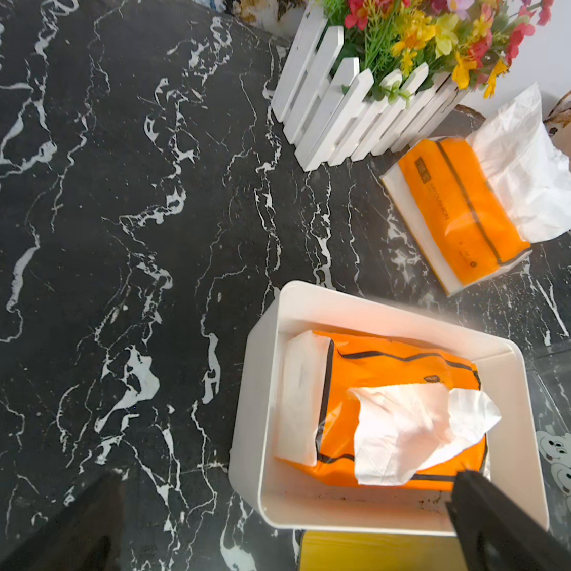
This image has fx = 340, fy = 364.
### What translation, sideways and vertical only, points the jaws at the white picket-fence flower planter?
right 0.04 meters and up 0.08 meters

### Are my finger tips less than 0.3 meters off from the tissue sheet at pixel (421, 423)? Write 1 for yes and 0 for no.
1

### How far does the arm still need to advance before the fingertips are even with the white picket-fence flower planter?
0.30 meters

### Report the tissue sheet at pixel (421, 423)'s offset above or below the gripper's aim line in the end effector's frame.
down 0.09 meters

